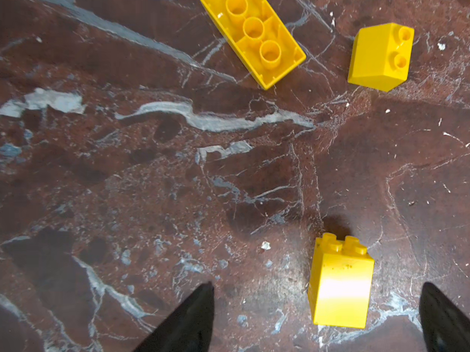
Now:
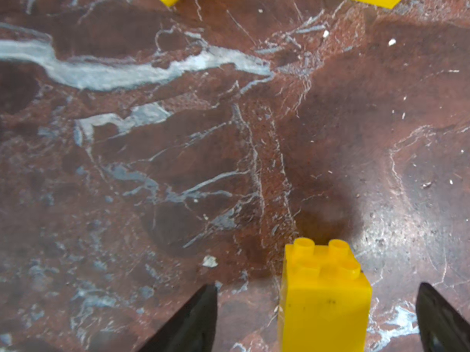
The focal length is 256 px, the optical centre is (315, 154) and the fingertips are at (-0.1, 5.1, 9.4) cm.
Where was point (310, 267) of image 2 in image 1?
[336, 244]
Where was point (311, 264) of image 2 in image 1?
[336, 243]
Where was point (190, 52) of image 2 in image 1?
[267, 112]
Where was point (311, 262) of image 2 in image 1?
[336, 243]
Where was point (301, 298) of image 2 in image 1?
[330, 262]
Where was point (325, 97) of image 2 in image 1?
[345, 142]
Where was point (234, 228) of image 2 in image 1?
[283, 223]
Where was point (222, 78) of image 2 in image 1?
[284, 128]
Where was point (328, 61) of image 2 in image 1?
[348, 121]
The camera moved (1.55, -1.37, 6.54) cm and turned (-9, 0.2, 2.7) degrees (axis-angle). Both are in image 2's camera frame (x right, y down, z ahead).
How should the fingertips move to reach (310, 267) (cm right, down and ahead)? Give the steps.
Same point in image 1: (336, 244)
Lens distortion: small
With the camera's turn undone = (336, 244) rotated by (9, -0.2, -2.7) degrees = (337, 200)
Disparity in y = 200 - 267 = -67 px
Pixels from centre = 200 - 154 = 46 px
Depth = (focal length * move down - pixels from centre * move ahead) / disparity = (256 * (-1.37) - 46 * 6.54) / (-67) = (-350.72 - 300.84) / (-67) = -651.56 / (-67) = 9.7 cm
Right of the camera ≈ -0.2 cm
Down from the camera ≈ 4.1 cm
Offset = (right, down, depth) - fingertips = (-0.2, 4.1, 9.7) - (-0.1, 5.1, 9.4) = (-0.1, -1.0, 0.3) cm
Between the fingers? maybe
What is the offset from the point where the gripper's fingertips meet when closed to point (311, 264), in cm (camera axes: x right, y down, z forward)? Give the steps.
Same point in image 1: (336, 243)
Lens distortion: small
With the camera's turn undone = (336, 243) rotated by (9, -0.2, -2.7) degrees = (337, 199)
Disparity in y = 199 - 264 = -65 px
Pixels from centre = 199 - 154 = 45 px
Depth = (focal length * move down - pixels from centre * move ahead) / disparity = (256 * (-1.37) - 45 * 6.54) / (-65) = (-350.72 - 294.3) / (-65) = -645.02 / (-65) = 9.9 cm
Right of the camera ≈ -0.2 cm
Down from the camera ≈ 4.0 cm
Offset = (right, down, depth) - fingertips = (-0.2, 4.0, 9.9) - (-0.1, 5.1, 9.4) = (-0.1, -1.1, 0.5) cm
Between the fingers? maybe
